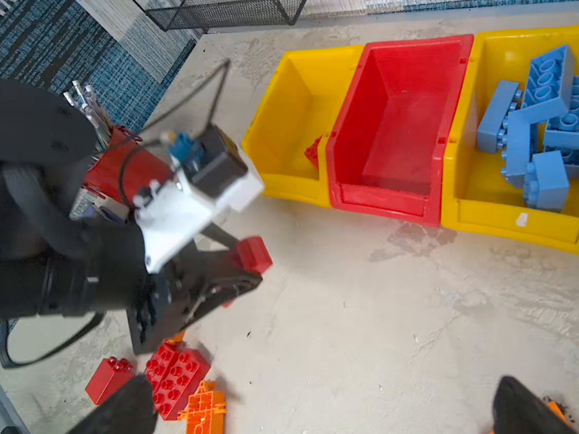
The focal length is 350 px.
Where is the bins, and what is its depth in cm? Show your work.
Pixel: (380, 205)
Edges: (377, 215), (410, 41)
Apparent size = √((410 - 377)² + (215 - 41)²) = 177 px
Physical size ≈ 18.2 cm
Depth = focal length · physical size / apparent size = 350 · 18.2 / 177 = 36.0 cm
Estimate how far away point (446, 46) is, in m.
0.364
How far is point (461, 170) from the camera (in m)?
0.322
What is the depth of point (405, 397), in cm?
30.9
